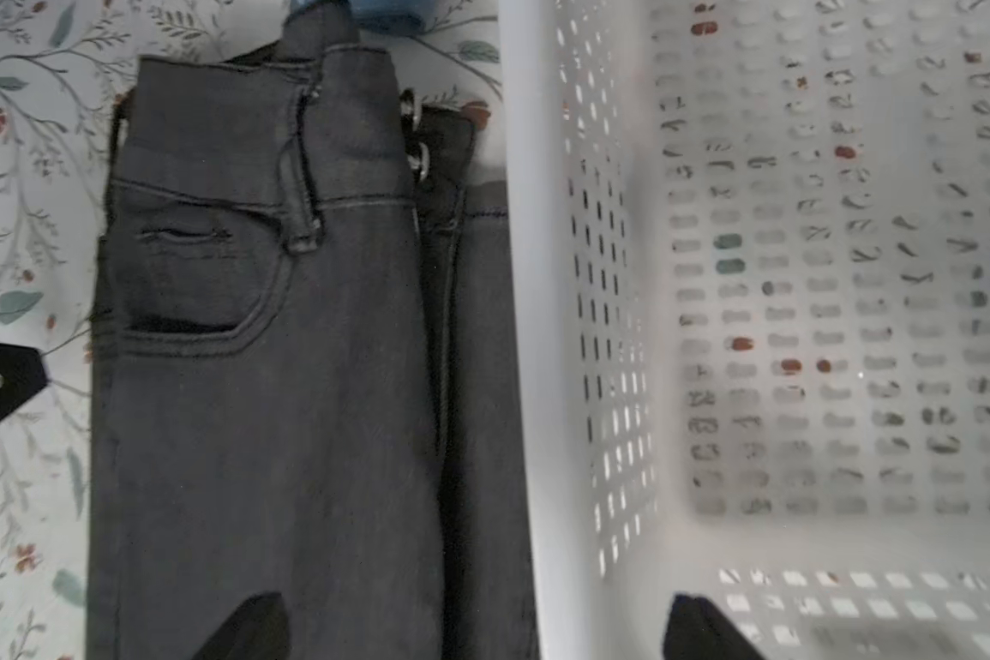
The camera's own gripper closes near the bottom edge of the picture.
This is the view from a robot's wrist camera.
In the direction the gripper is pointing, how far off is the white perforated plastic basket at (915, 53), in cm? About 17.6 centimetres.
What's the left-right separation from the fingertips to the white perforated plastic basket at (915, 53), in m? Maybe 0.162 metres right.
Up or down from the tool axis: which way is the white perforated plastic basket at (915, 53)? It's up.
